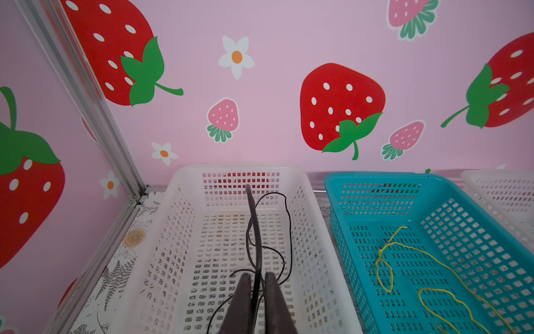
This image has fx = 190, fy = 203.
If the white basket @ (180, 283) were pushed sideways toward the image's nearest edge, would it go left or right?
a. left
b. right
a
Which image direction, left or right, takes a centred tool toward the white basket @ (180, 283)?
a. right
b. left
b
